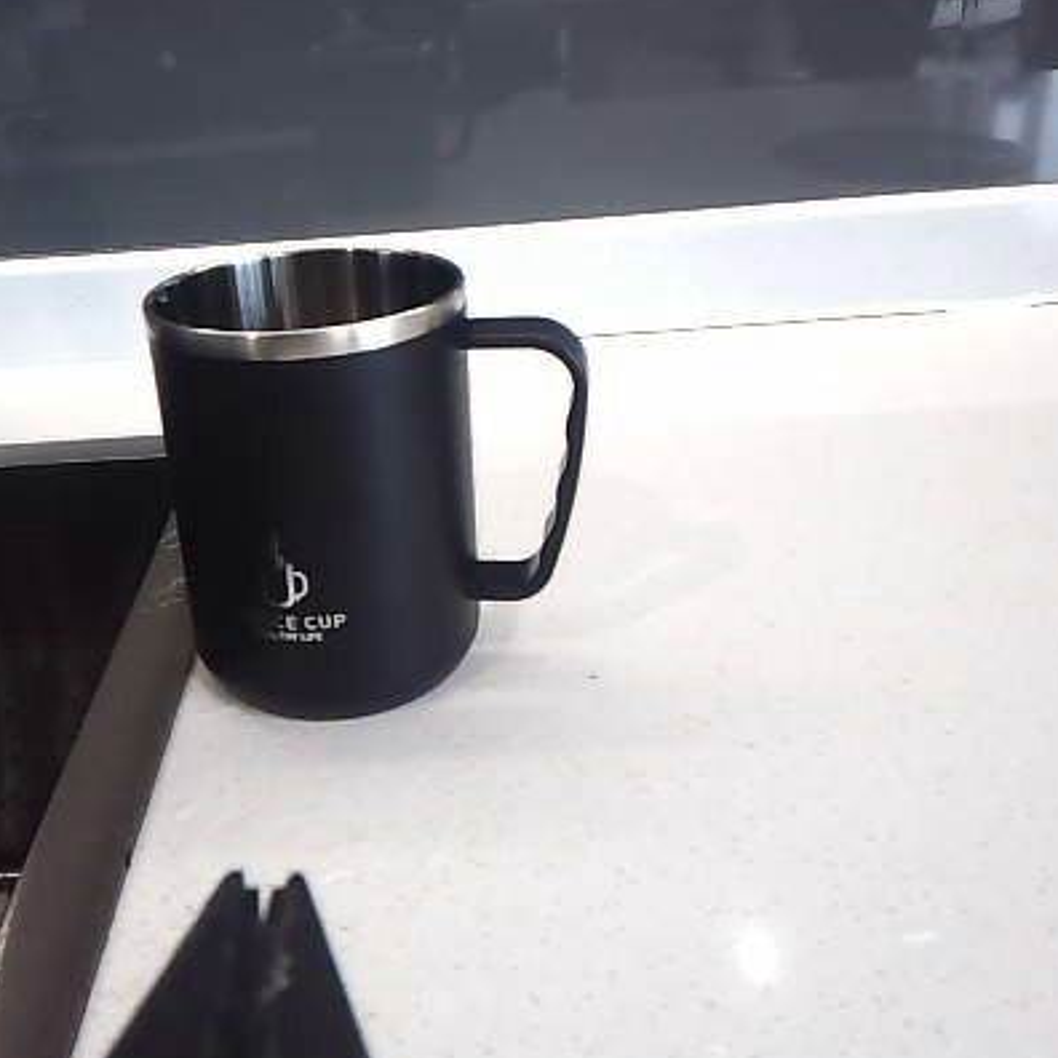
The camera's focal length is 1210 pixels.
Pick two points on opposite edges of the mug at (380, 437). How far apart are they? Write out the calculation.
True span: about 12.3 cm
Endpoints: (352, 250), (419, 696)
Span in the image = sqrt((419 - 352)^2 + (696 - 250)^2) = 451 px
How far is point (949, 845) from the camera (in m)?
0.27
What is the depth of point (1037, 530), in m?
0.39
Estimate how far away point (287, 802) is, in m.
0.29
